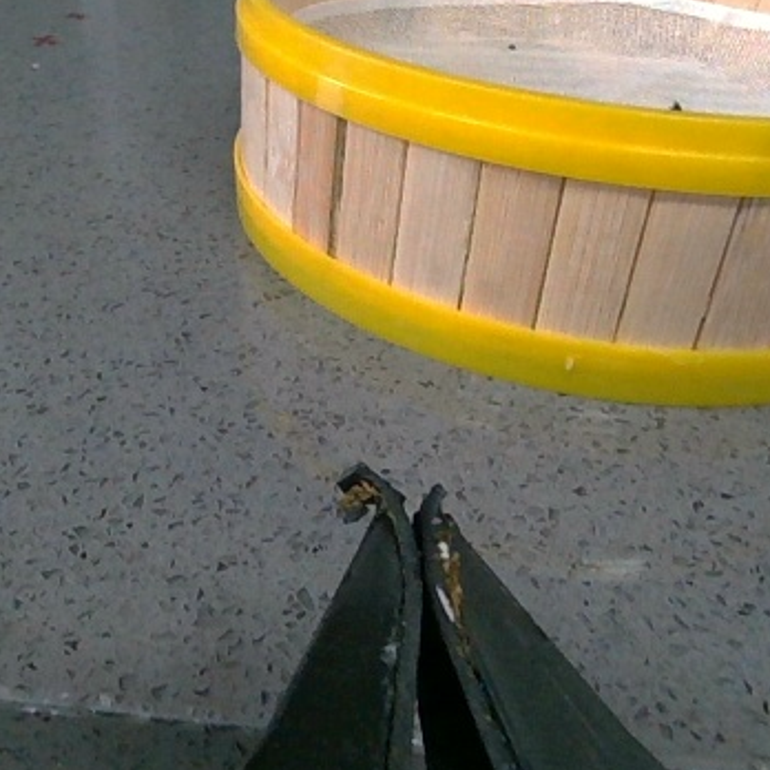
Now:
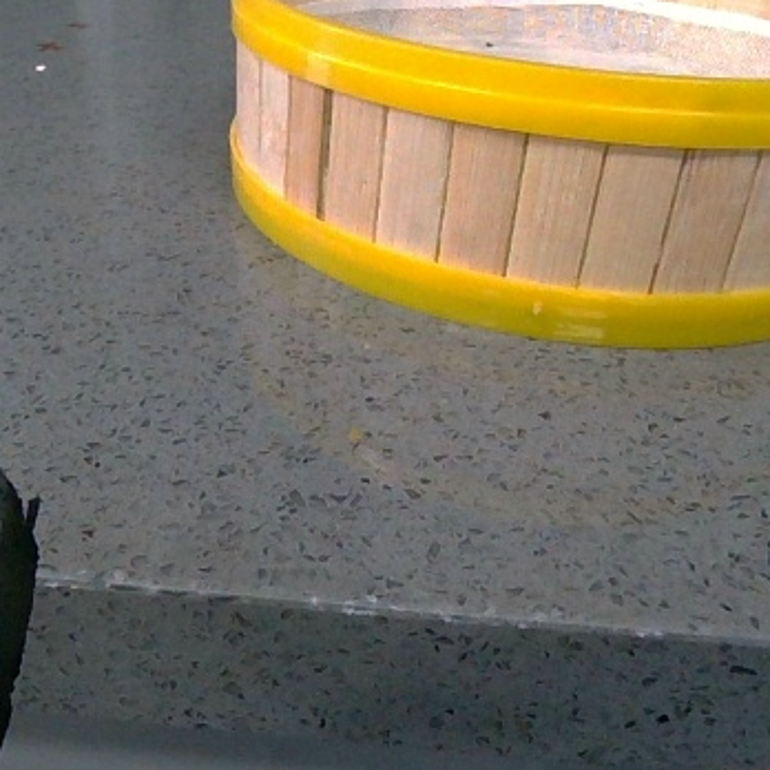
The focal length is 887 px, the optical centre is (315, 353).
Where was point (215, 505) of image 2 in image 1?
[214, 608]
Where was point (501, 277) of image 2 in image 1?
[530, 329]
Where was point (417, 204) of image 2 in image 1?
[438, 247]
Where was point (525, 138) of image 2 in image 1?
[561, 182]
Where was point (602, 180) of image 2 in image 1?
[647, 229]
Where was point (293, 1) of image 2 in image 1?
[302, 4]
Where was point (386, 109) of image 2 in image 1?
[405, 144]
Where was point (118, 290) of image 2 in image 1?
[111, 334]
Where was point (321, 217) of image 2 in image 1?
[333, 255]
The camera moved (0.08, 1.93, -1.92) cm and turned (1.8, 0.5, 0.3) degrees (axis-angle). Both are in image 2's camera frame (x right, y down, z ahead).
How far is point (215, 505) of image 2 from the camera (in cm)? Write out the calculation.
Same point in image 1: (214, 608)
Lens distortion: small
With the camera's turn undone = (214, 608) rotated by (-1.8, -0.5, -0.3) degrees = (207, 639)
Shift in y = 639 - 505 = 134 px
Pixels from centre = 639 - 353 = 286 px
Depth = (focal length * move down - pixels from centre * move ahead) / shift = (887 * 1.93 - 286 * (-1.92)) / 134 = (1711.91 - (-549.12)) / 134 = 2261.03 / 134 = 16.9 cm
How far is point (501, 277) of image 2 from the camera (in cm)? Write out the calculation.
Same point in image 1: (530, 329)
Lens distortion: small
With the camera's turn undone = (530, 329) rotated by (-1.8, -0.5, -0.3) degrees = (522, 356)
Shift in y = 356 - 277 = 79 px
Pixels from centre = 356 - 353 = 3 px
Depth = (focal length * move down - pixels from centre * move ahead) / shift = (887 * 1.93 - 3 * (-1.92)) / 79 = (1711.91 - (-5.76)) / 79 = 1717.67 / 79 = 21.7 cm
